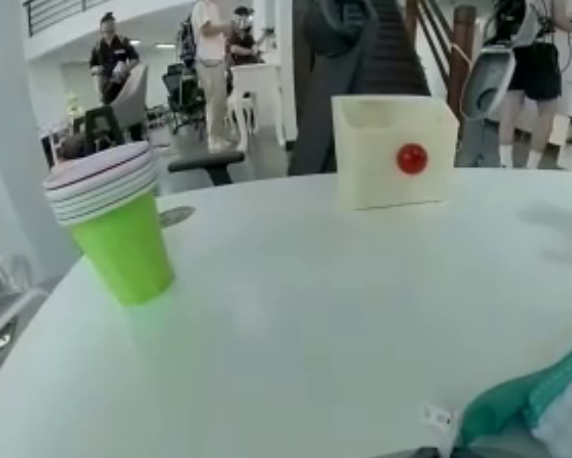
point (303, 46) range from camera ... 2522 mm
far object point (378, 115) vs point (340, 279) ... point (378, 115)
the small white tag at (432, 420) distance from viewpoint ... 111 mm
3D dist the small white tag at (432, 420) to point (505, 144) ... 2163 mm
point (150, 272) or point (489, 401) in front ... point (489, 401)
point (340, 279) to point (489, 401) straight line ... 139 mm
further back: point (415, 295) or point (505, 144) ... point (505, 144)
